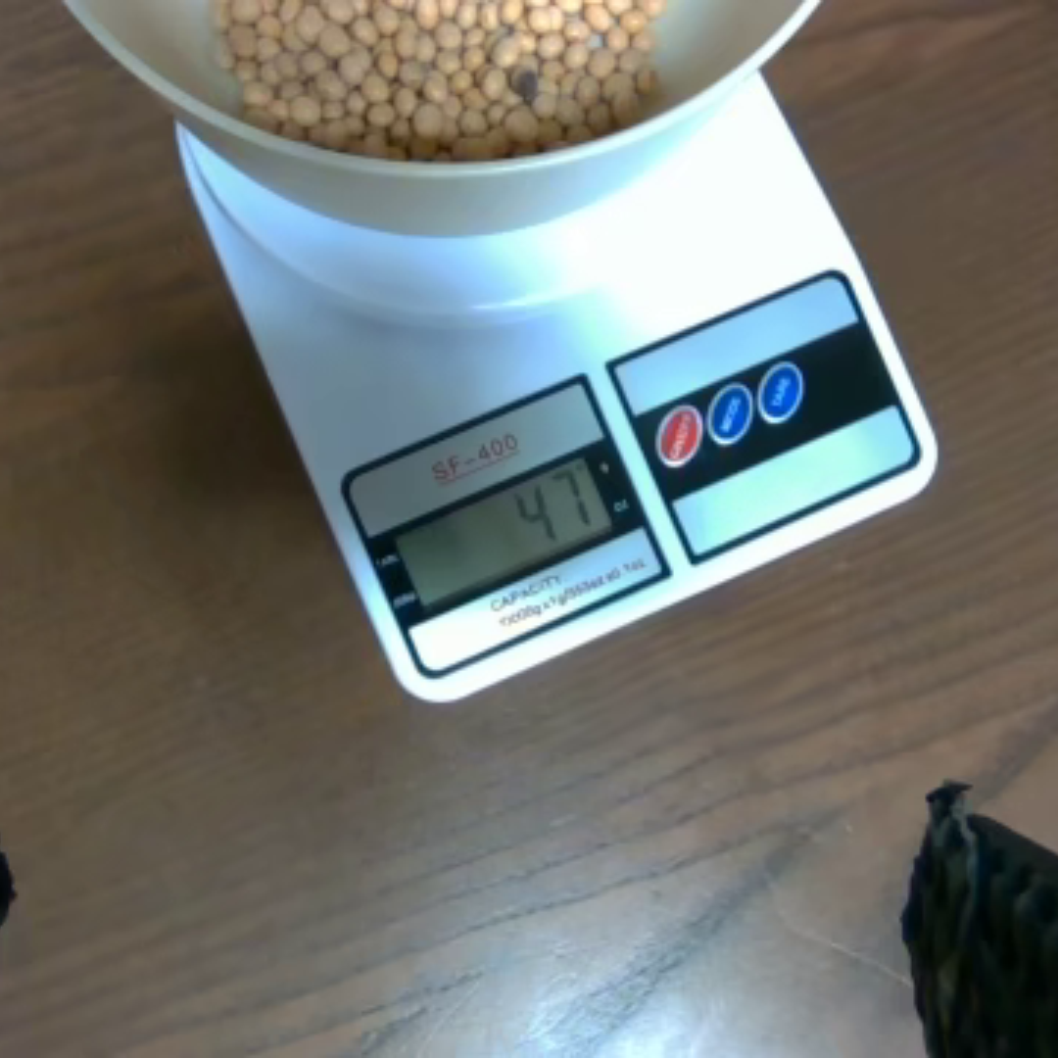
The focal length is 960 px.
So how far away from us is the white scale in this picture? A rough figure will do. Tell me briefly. About 24cm.
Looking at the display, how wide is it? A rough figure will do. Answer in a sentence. That'd be about 2cm.
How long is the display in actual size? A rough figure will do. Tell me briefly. Around 5cm, longest side.
